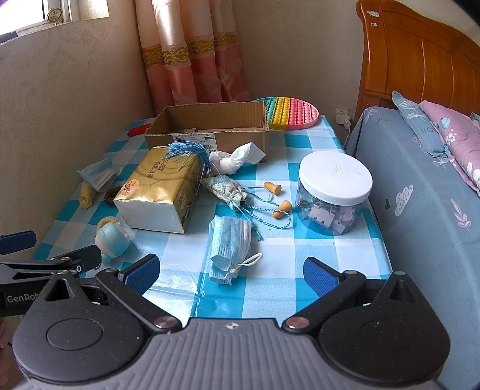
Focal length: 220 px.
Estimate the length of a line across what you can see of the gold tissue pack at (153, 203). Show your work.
Actual span ≈ 10.8 cm
Endpoints: (147, 230), (165, 158)
Apparent span = √((165 - 147)² + (230 - 158)²) = 74 px
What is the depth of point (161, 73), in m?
0.613
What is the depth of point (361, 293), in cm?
7.8
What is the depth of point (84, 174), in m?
0.329
